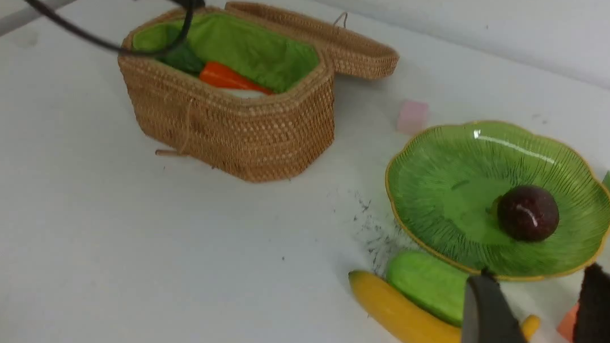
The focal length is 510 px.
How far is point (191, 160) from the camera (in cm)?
67.7
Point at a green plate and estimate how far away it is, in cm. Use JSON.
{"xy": [461, 164], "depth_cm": 66.3}
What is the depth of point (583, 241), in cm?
56.1
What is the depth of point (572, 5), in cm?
74.1
